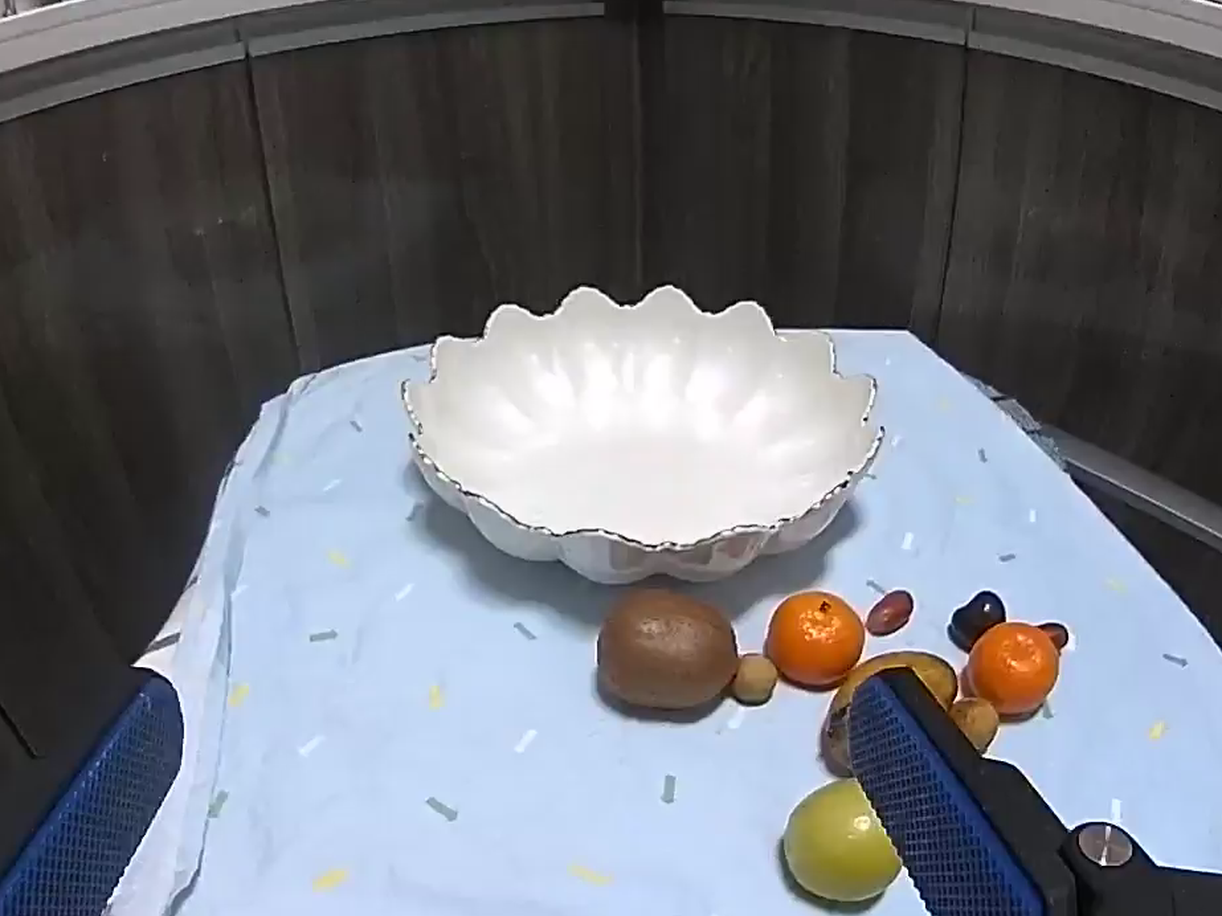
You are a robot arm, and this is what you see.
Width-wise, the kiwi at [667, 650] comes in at 6.1 cm.
